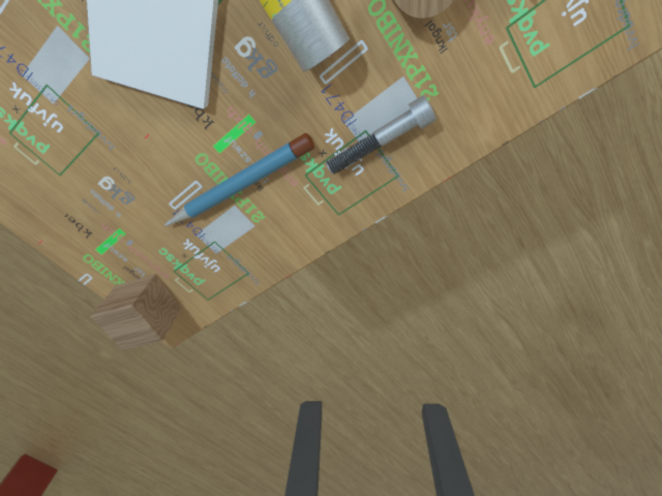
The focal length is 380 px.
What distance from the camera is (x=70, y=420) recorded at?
1.836 meters

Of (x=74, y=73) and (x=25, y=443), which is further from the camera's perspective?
(x=25, y=443)

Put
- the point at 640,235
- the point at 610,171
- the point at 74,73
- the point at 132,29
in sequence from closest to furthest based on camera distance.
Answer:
1. the point at 132,29
2. the point at 74,73
3. the point at 610,171
4. the point at 640,235

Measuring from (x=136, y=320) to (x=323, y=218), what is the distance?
0.598ft

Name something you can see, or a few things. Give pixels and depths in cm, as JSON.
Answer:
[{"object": "tile", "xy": [155, 45], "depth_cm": 23.7}, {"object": "marker", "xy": [245, 178], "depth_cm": 27.9}, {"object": "battery", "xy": [307, 29], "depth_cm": 20.6}, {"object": "bolt", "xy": [385, 134], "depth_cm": 25.2}]

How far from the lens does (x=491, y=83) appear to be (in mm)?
244

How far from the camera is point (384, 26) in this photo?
23.1 centimetres

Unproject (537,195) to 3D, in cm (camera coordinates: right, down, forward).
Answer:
(56.8, -14.4, 104.2)

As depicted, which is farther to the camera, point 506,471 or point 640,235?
point 506,471

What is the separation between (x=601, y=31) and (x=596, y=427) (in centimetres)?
188.3

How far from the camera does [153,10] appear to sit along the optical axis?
0.744ft

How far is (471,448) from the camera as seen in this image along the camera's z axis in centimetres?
174.0

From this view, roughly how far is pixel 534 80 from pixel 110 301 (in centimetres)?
37.2

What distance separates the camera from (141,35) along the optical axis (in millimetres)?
234

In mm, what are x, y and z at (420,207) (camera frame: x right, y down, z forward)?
(256, -117, 1085)

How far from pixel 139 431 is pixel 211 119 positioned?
2.051 meters

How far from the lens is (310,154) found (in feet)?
0.914

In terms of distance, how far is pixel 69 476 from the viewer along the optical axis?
7.121 feet
